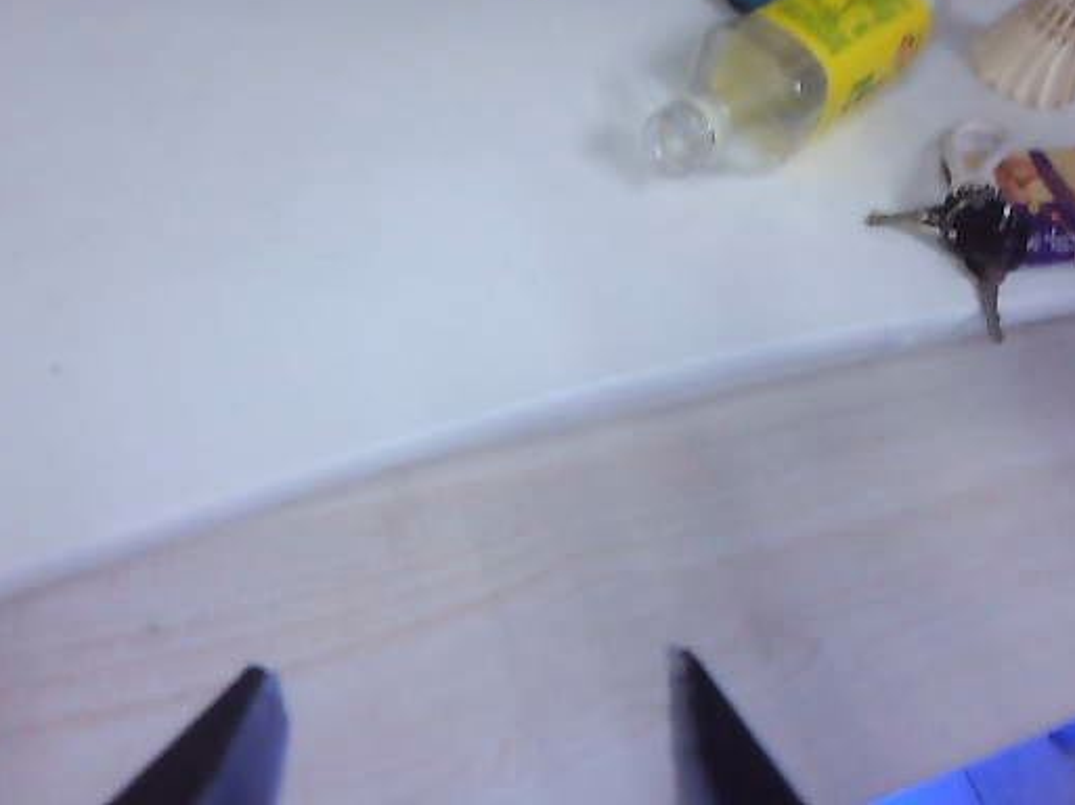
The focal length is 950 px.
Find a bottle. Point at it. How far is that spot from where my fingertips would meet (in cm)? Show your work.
Where the fingertips would meet: at (474, 685), depth ≈ 9.5 cm
Bottle: at (784, 70), depth ≈ 39.9 cm
Forward = object depth - fingertip depth = 39.9 - 9.5 = 30.4 cm
Right of the fingertips ≈ 10.0 cm
Down from the fingertips ≈ -13.6 cm
Total distance = √(forward² + right² + down²) = √(30.4² + 10.0² + (-13.6)²) = 34.8 cm
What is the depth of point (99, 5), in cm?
41.7
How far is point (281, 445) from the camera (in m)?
0.31
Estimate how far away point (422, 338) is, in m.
0.35
